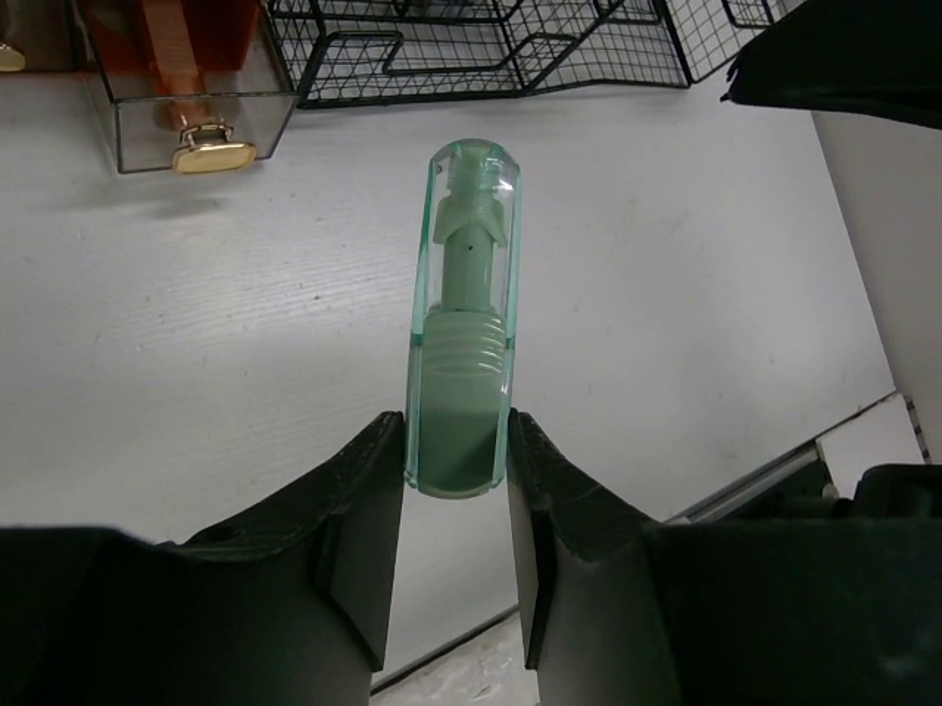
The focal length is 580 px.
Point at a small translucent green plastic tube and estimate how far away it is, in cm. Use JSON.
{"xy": [468, 249], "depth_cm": 12.3}
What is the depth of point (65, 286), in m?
0.272
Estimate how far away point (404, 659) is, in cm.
7.0
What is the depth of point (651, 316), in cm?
47.2
